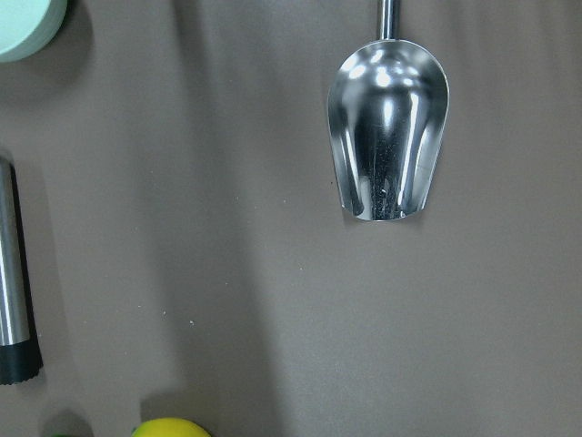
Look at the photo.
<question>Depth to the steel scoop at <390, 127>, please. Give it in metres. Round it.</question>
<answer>~0.35 metres.</answer>
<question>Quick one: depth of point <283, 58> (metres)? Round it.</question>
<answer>~0.38 metres.</answer>
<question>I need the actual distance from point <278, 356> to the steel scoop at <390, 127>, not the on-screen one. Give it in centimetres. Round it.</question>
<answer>~22 centimetres.</answer>
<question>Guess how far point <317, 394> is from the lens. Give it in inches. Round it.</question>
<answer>~15 inches.</answer>
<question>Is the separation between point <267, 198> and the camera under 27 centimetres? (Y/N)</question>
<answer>N.</answer>
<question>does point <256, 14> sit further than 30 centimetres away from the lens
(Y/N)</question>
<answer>Y.</answer>
